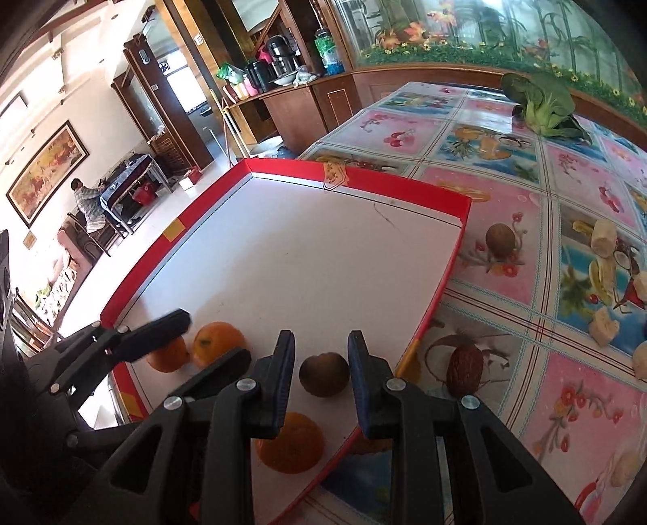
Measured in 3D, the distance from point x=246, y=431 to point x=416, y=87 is 62.8 cm.
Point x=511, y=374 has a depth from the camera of 9.8 cm.
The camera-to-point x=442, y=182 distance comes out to 20.6 cm.
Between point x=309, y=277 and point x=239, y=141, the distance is 209.6 cm.
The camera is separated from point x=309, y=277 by 17.4 cm.
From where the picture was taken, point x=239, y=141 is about 181.8 cm away.
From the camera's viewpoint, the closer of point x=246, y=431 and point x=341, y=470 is point x=246, y=431.
